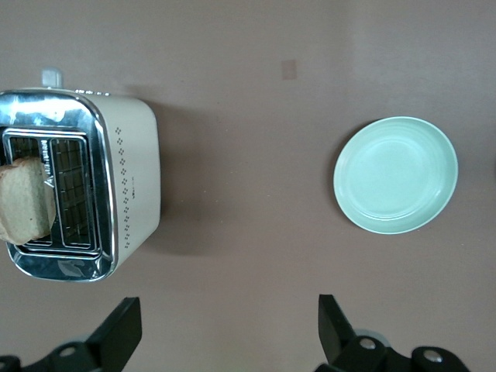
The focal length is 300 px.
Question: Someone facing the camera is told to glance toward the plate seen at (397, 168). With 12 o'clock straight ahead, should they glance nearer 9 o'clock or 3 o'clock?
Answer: 9 o'clock

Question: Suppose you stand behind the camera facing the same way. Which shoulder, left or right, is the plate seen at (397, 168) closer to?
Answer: Right

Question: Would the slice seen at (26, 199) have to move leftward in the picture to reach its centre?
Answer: No

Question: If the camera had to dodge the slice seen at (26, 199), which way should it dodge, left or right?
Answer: Right

